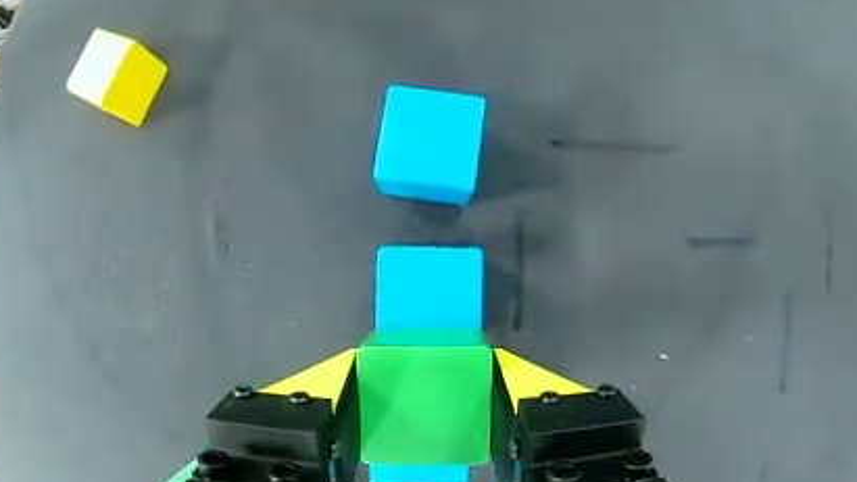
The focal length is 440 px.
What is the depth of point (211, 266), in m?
0.153
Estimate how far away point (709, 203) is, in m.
0.156
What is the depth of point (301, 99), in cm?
16.3
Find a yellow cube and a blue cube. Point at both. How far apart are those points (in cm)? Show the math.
Yellow cube: pixel (119, 76), depth ≈ 13.8 cm
Blue cube: pixel (430, 142), depth ≈ 12.9 cm
Offset across the image ≈ 13.0 cm
Depth offset = 13.8 - 12.9 = 0.9 cm
Straight-line distance = √(offset across the image² + depth offset²) = √(13.0² + 0.9²) = 13.0 cm
